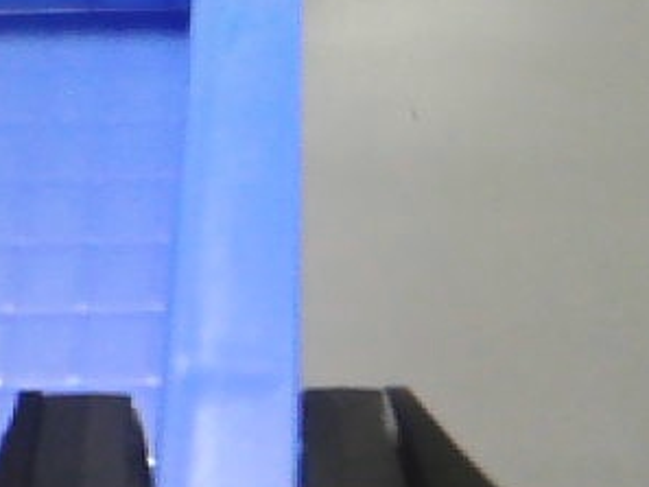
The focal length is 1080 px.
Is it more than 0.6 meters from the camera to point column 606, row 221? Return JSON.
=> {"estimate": true}
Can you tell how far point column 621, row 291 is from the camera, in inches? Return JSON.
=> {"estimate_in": 52.5}
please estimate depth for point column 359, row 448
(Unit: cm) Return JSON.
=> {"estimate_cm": 10.6}
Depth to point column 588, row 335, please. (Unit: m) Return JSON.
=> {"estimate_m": 1.312}
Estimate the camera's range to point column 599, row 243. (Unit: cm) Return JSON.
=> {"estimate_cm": 136.7}
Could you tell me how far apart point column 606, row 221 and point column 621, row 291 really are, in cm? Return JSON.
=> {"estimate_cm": 9.7}
